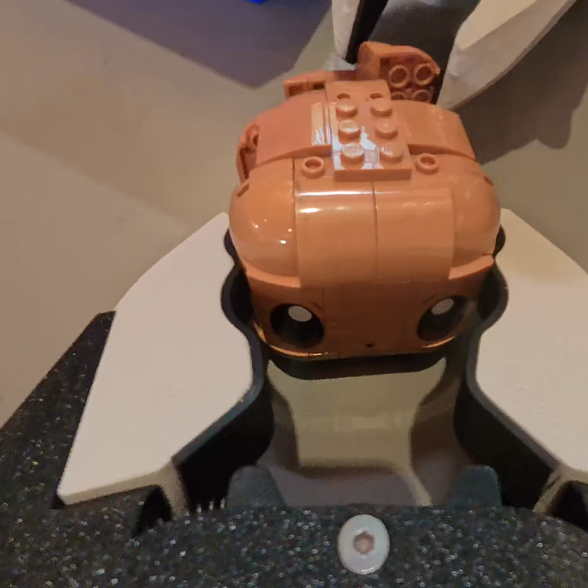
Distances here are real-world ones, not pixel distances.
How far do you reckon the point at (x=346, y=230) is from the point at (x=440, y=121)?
approximately 1.4 inches

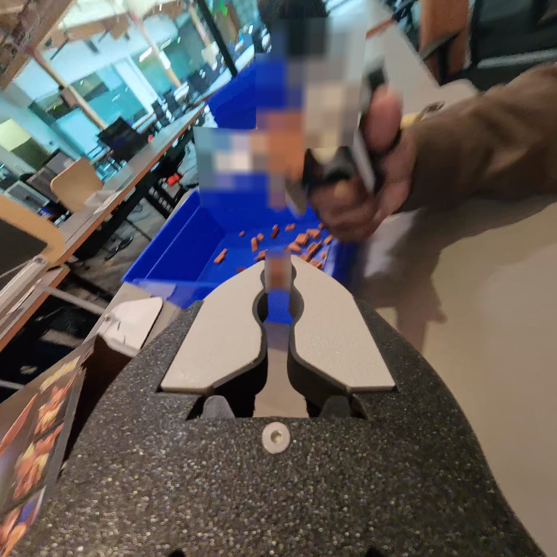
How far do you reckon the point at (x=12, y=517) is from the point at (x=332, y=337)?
approximately 12.8 inches

